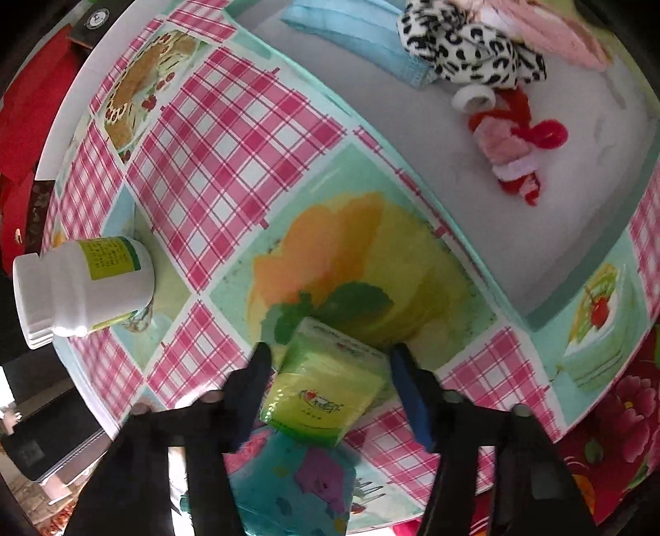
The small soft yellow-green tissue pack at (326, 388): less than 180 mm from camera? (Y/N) Y
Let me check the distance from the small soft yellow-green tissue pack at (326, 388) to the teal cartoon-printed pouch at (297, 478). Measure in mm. 52
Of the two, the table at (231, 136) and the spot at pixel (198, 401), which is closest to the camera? spot at pixel (198, 401)
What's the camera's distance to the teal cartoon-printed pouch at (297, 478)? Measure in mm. 96
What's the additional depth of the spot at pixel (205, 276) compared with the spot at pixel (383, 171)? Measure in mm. 30
